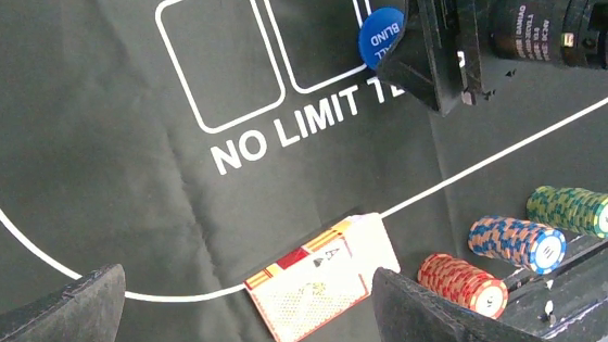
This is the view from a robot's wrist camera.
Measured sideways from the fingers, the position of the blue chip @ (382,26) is ten centimetres right.
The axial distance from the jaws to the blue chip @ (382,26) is twenty-four centimetres.
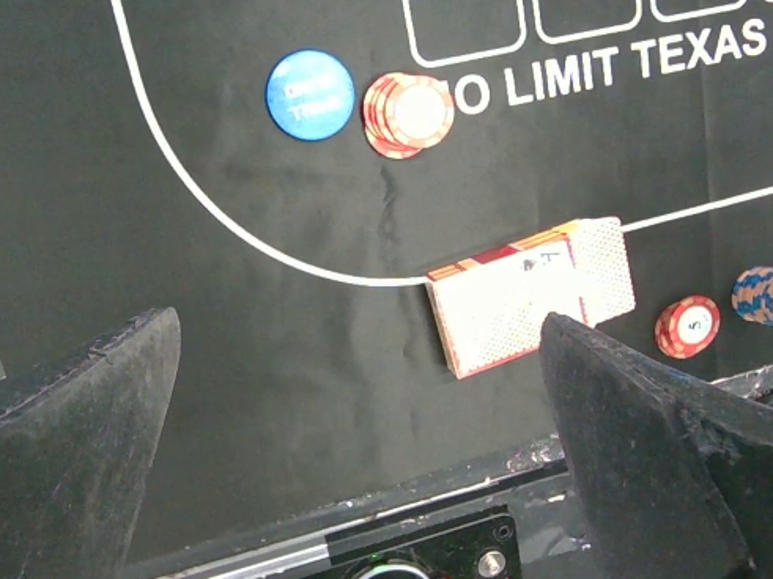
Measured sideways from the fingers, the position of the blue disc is three centimetres left.
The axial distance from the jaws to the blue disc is twenty centimetres.
